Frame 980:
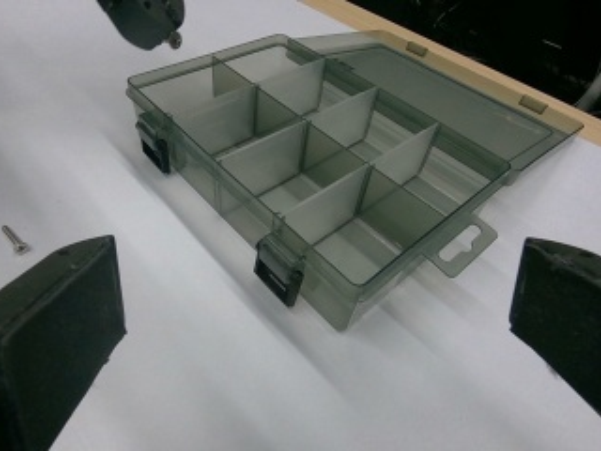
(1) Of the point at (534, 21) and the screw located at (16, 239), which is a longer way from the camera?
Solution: The point at (534, 21)
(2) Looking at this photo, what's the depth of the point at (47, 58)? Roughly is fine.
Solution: 0.33 m
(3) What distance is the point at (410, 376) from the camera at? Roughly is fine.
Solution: 0.18 m
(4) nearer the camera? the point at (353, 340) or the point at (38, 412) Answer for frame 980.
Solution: The point at (38, 412)
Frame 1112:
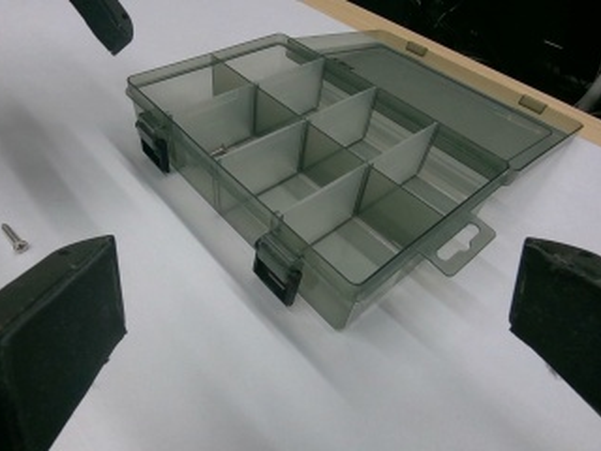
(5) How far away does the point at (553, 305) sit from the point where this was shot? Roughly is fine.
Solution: 0.08 m
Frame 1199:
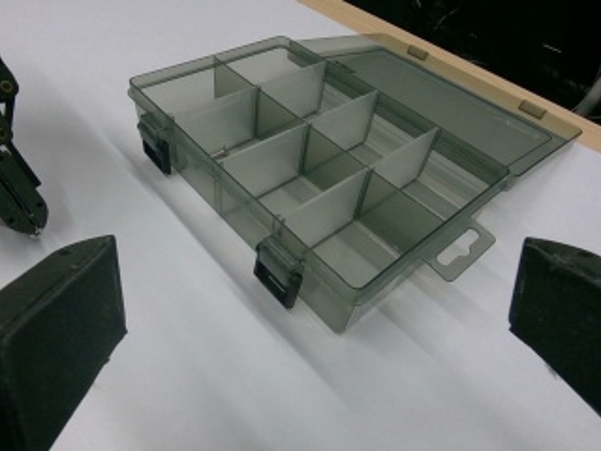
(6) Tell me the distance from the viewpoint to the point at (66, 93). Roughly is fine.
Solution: 0.30 m
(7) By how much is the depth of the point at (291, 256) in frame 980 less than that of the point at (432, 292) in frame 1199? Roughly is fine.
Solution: 0.04 m
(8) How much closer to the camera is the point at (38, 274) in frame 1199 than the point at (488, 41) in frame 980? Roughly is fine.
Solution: 1.69 m
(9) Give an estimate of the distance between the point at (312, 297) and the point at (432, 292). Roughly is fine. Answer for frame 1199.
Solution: 0.07 m
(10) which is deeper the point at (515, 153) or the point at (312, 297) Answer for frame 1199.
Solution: The point at (515, 153)
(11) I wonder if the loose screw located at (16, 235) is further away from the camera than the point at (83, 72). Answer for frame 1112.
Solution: No
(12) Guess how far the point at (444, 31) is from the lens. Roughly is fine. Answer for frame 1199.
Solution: 1.72 m
